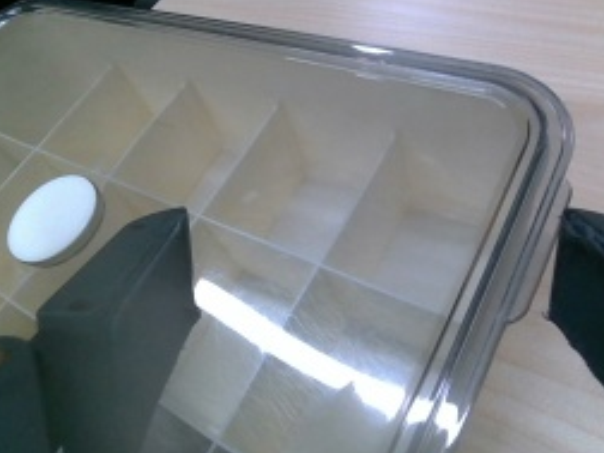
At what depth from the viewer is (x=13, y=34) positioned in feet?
0.937

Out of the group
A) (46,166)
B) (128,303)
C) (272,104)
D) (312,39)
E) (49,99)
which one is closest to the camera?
(128,303)

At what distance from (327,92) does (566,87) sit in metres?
0.130

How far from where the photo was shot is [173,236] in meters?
0.088

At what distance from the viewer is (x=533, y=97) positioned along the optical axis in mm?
149

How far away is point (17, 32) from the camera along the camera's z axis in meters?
0.286

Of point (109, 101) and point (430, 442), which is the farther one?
point (109, 101)

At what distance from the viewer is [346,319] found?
208 mm

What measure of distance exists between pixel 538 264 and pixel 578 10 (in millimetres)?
211

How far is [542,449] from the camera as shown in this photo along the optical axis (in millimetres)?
174

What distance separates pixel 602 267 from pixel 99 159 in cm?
27.0

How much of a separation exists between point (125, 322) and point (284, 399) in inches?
4.96

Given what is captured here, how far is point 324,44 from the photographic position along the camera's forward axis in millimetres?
194

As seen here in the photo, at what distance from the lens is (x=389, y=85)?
0.594 feet

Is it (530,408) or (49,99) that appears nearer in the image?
(530,408)

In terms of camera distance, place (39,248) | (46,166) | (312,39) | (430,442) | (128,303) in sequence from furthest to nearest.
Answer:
(46,166) → (312,39) → (39,248) → (430,442) → (128,303)

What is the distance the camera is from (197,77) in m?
0.247

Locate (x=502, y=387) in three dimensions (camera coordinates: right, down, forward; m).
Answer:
(0.073, 0.058, 0.187)

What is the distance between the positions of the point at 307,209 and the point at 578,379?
0.133 metres

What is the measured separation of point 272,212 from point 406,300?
3.87 inches

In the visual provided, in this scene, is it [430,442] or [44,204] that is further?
[44,204]

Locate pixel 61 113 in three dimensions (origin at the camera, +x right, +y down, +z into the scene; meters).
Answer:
(-0.135, -0.064, 0.296)

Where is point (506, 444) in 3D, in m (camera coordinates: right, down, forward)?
(0.070, 0.075, 0.178)
